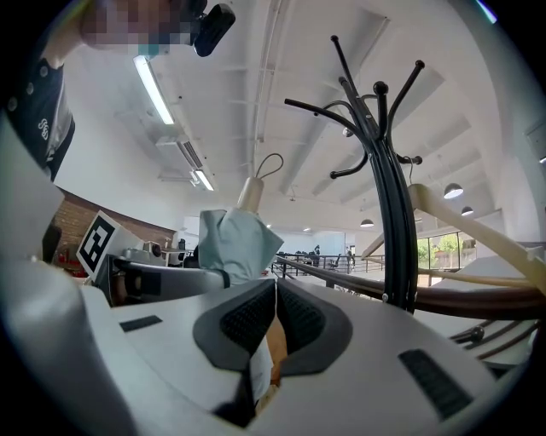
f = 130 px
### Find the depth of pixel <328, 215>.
Close to 4.679m.

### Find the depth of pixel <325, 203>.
Close to 4.723m.

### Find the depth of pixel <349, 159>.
Close to 3.012m.

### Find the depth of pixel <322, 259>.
Close to 4.652m.

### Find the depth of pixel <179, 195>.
Close to 3.590m.

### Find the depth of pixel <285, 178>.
Close to 4.047m.

